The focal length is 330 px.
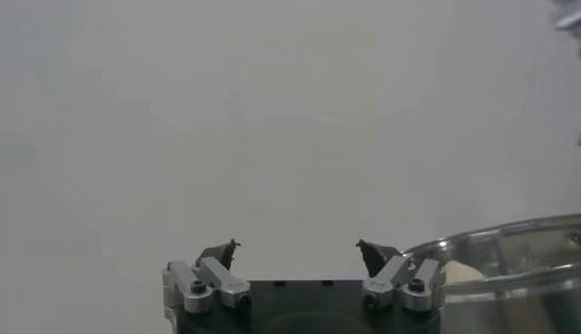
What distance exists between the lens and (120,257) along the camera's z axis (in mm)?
596

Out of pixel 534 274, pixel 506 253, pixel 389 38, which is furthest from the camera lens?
pixel 389 38

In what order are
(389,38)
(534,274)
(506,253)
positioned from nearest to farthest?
1. (534,274)
2. (506,253)
3. (389,38)

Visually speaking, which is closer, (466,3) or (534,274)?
(534,274)

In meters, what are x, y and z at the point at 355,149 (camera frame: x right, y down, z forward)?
(0.126, -0.033, 0.647)

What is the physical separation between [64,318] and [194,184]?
1.109ft

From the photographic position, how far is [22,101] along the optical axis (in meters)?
0.582

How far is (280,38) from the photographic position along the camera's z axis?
0.638 meters

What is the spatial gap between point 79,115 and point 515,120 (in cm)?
84.1

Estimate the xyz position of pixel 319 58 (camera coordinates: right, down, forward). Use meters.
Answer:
(0.056, -0.209, 0.642)

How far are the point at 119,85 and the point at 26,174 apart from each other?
0.761 ft

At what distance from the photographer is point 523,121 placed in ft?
2.201

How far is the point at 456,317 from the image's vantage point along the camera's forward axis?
284mm

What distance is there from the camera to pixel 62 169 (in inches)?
23.16

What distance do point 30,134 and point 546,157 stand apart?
99.9 centimetres

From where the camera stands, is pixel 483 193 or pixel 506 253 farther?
pixel 483 193

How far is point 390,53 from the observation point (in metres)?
0.655

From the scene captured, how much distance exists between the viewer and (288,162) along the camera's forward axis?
0.635 m

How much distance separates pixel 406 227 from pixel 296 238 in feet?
0.722

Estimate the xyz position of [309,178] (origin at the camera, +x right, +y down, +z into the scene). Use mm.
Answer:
(36, 21, 639)

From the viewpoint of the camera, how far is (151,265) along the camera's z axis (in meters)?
0.604

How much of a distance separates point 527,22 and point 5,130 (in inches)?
40.22
